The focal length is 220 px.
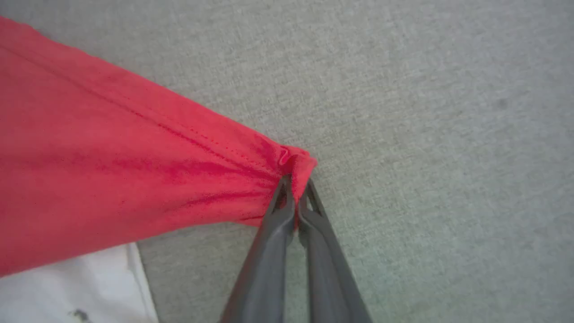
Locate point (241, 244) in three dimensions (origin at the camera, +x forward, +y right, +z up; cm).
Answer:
(9.7, -2.0, -3.7)

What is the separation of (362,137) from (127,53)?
123 millimetres

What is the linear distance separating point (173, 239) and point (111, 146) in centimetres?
4.9

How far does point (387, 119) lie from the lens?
101 millimetres

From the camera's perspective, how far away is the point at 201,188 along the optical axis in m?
0.097

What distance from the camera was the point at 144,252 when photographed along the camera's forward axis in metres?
0.099

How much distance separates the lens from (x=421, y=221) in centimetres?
9.6

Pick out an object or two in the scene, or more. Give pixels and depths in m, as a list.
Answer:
- garment (112,170): 0.096 m

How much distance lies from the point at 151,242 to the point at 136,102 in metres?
0.065

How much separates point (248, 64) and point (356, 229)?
0.091m

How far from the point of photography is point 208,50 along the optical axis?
4.21 inches

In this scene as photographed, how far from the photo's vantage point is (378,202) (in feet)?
0.322

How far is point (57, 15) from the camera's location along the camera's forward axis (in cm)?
11.6

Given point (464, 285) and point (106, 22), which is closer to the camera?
point (464, 285)

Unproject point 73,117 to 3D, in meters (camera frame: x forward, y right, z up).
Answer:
(0.098, -0.098, 0.020)

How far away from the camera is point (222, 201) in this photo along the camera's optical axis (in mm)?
98
